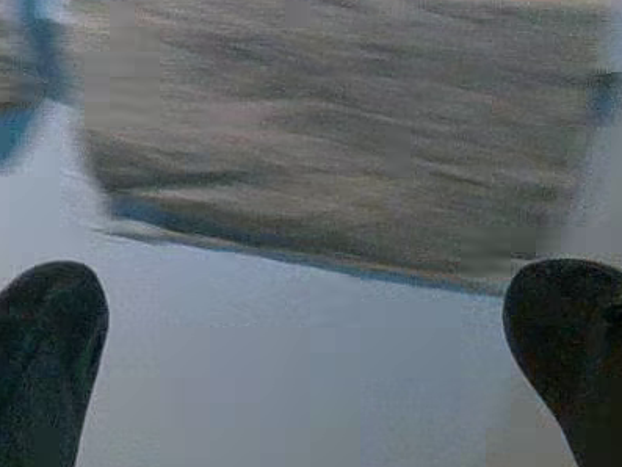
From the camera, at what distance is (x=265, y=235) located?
0.471 m

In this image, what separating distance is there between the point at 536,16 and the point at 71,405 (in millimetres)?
359

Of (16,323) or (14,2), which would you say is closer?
(16,323)

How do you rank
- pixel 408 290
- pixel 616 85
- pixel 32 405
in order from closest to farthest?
1. pixel 32 405
2. pixel 616 85
3. pixel 408 290

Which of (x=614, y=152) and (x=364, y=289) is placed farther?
(x=364, y=289)

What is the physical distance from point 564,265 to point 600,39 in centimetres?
32.1

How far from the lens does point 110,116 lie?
0.431 m

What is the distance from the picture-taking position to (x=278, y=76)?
1.332 ft

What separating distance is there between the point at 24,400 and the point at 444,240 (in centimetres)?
39.8

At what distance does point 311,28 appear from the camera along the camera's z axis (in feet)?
1.281

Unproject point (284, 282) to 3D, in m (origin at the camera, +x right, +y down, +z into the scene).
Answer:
(-0.021, 0.039, 0.495)

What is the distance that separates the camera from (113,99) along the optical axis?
42.5 cm

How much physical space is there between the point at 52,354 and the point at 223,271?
42.8 centimetres

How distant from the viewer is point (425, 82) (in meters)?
0.394

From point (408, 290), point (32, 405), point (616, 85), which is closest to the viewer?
point (32, 405)

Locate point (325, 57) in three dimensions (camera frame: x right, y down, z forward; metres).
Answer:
(0.009, -0.108, 0.397)

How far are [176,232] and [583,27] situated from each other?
1.003 feet

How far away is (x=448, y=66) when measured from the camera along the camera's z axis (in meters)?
0.387

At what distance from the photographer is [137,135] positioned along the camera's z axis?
1.425 feet

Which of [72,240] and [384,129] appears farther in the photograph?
[72,240]

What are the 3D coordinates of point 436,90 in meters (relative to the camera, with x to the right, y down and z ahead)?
(0.076, -0.087, 0.395)

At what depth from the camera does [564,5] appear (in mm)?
369

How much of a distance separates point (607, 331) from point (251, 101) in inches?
14.00
